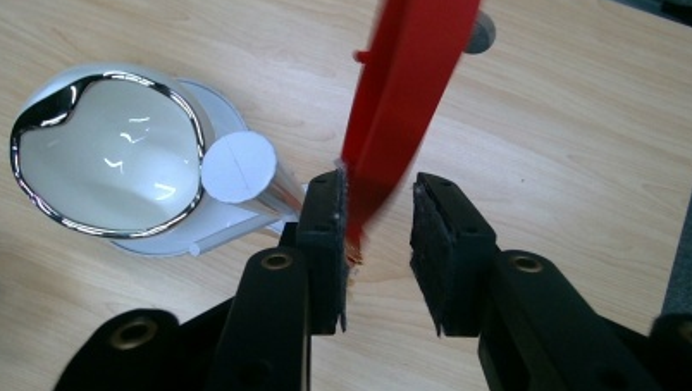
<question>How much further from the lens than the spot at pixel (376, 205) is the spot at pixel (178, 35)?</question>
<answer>Roughly 266 mm</answer>
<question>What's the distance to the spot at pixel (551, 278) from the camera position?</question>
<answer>Roughly 67 mm</answer>
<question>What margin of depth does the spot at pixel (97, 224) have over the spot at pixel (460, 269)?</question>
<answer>Roughly 195 mm</answer>
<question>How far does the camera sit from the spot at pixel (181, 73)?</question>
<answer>Roughly 368 mm</answer>
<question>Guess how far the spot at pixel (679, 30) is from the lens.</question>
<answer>Roughly 374 mm</answer>
